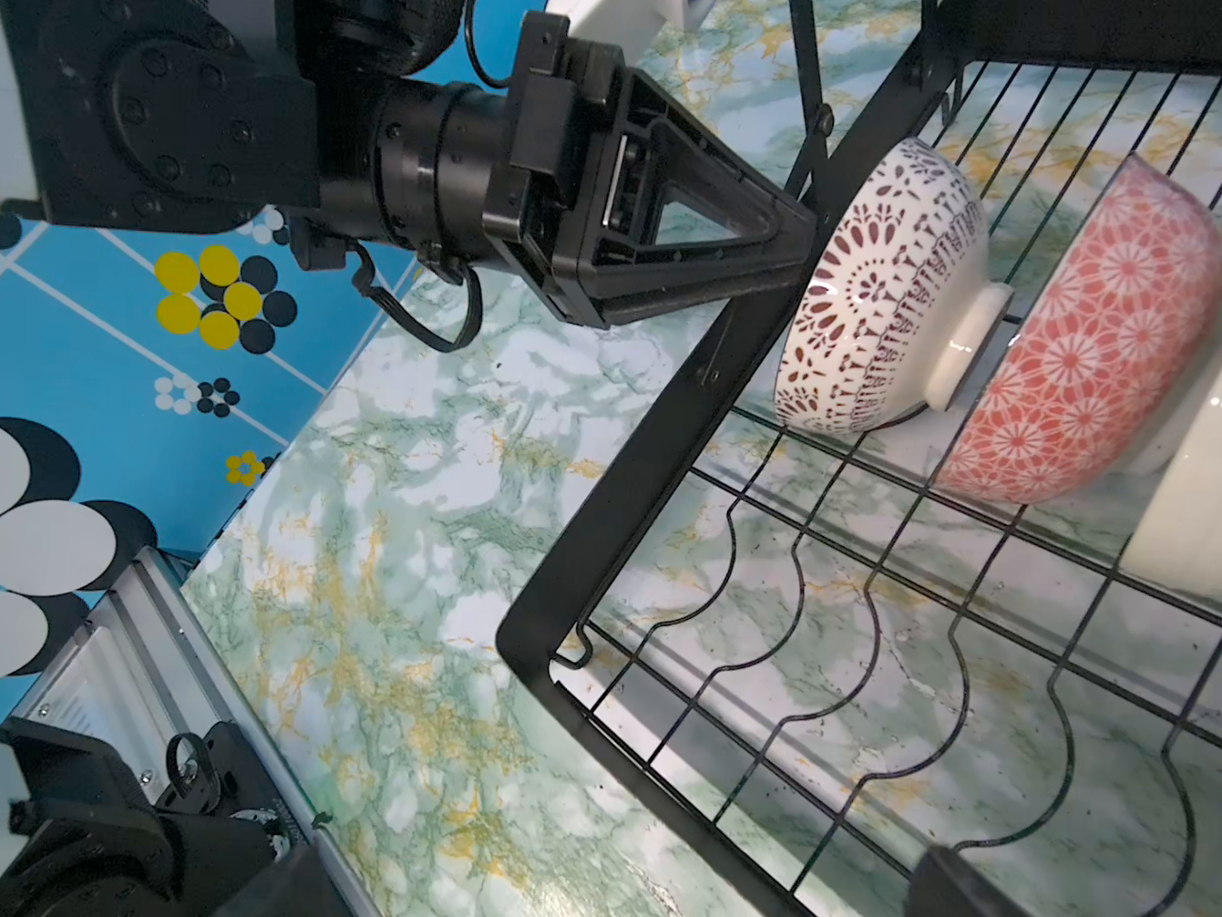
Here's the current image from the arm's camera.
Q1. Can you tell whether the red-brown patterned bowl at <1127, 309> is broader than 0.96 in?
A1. yep

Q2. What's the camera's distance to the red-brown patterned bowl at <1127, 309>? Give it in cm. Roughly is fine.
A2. 18 cm

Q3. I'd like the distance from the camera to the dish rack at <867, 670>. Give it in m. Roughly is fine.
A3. 0.26 m

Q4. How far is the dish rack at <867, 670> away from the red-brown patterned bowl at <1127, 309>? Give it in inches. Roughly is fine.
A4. 6 in

